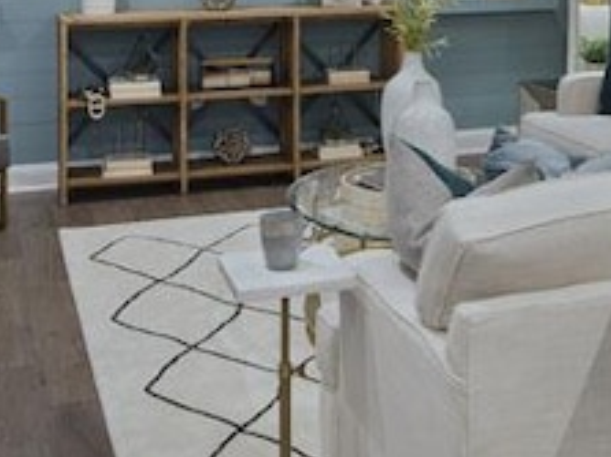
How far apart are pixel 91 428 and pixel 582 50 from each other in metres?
3.72

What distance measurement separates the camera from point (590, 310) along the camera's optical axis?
85.9 inches

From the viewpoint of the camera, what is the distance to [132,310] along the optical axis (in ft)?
15.3

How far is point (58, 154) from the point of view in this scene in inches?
252

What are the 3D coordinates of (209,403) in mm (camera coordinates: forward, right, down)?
(3776, -251, 465)

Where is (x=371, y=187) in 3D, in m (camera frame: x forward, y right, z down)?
(4.10, 0.20, -0.12)

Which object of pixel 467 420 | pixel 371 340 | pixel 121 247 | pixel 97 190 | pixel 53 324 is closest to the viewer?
pixel 467 420

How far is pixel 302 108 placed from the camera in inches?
270

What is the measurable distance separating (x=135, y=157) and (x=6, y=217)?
2.40 ft

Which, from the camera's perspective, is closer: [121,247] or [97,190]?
[121,247]

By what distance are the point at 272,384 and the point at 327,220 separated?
532 mm

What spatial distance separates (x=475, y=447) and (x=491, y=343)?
0.55ft

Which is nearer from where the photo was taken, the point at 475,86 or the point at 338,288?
the point at 338,288

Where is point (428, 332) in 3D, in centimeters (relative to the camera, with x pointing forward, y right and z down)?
(232, 21, 18)

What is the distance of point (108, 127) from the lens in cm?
667

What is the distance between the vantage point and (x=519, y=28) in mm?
7183

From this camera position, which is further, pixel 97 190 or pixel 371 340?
pixel 97 190

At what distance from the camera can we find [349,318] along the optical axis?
2.71 m

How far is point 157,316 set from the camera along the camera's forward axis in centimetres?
459

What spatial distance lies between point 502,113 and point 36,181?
7.95 ft

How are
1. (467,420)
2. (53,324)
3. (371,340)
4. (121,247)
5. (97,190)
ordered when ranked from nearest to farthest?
(467,420), (371,340), (53,324), (121,247), (97,190)

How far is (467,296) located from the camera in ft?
7.28

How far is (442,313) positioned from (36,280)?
10.1ft
